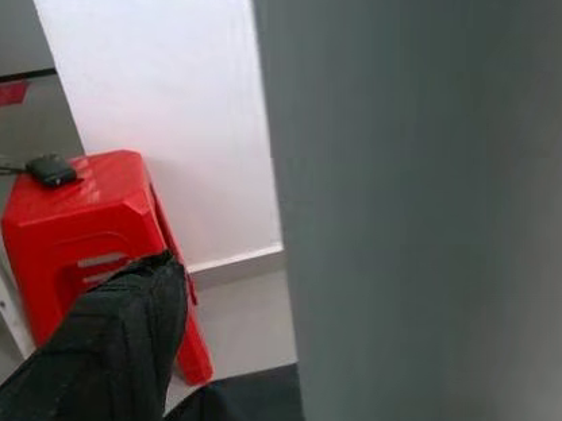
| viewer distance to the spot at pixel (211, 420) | 299mm. |
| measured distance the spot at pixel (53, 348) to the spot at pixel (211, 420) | 245mm. |
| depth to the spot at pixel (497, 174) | 34mm. |
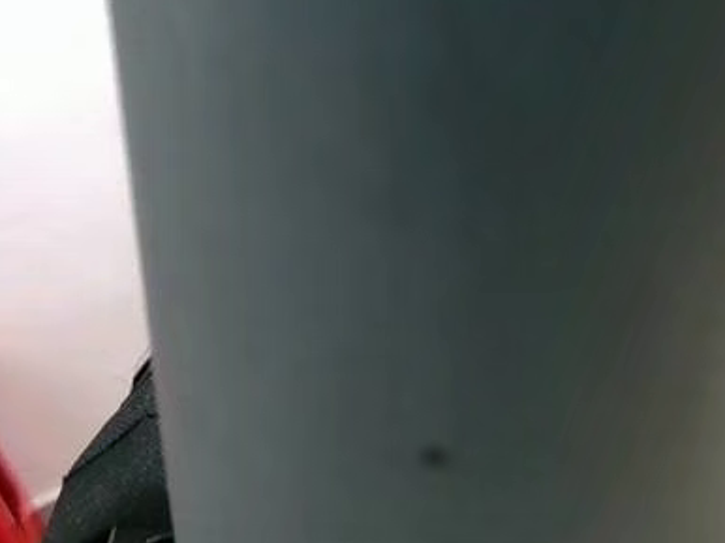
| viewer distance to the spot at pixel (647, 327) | 47mm. |
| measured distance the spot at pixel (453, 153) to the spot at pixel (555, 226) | 7mm. |
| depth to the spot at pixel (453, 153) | 41mm. |
